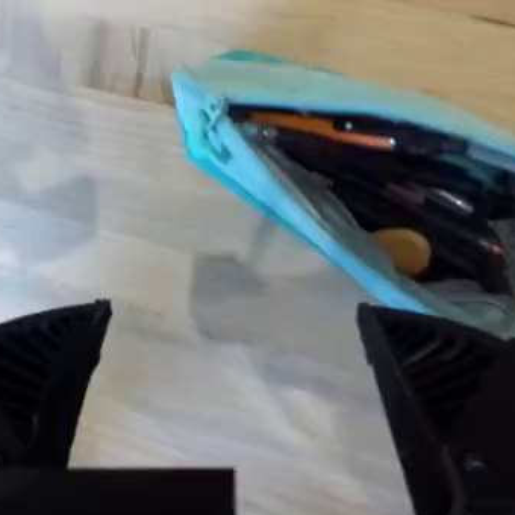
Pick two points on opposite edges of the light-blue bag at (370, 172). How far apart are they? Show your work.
True size ~ 8.5 cm
Edge pixels: (323, 253), (416, 95)
Size in pixels = sqrt((416 - 323)**2 + (253 - 95)**2) = 183 px
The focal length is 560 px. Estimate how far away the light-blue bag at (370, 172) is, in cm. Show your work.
Distance = focal length * true size / size in pixels = 560 * 8.5 / 183 = 26.0 cm
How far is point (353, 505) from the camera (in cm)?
37.1
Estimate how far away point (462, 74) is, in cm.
33.1
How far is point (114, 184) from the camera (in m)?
0.385
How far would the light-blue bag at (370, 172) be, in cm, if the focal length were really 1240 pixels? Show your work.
Distance = focal length * true size / size in pixels = 1240 * 8.5 / 183 = 57.6 cm
